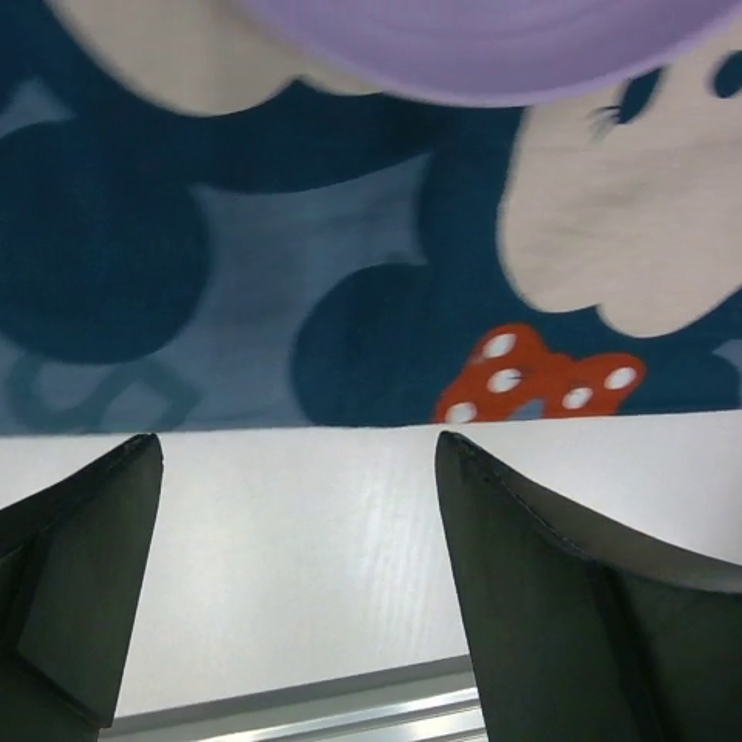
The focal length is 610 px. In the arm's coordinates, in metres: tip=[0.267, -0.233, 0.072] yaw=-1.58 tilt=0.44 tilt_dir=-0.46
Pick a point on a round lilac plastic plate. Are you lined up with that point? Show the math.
Round lilac plastic plate: pixel (464, 53)
Going straight down, the gripper lands at: (264, 354)
Offset right in the picture: about 0.050 m
Offset up in the picture: about 0.086 m
Picture right, in the arm's axes = (cos(yaw), sin(yaw)) = (cos(-1.58), sin(-1.58)) = (-0.009, -1.000)
Picture up, in the arm's axes = (-sin(yaw), cos(yaw)) = (1.000, -0.009)
Move = offset right * picture right + offset up * picture up = 0.050 * (-0.009, -1.000) + 0.086 * (1.000, -0.009) = (0.086, -0.051) m
Target = tip + move = (0.267, -0.233) + (0.086, -0.051) = (0.353, -0.284) m
Distance to move = sqrt(0.086^2 + (-0.051)^2) = 0.100 m
Lined up (within 0.02 m)? 0.100 >= 0.02, so no
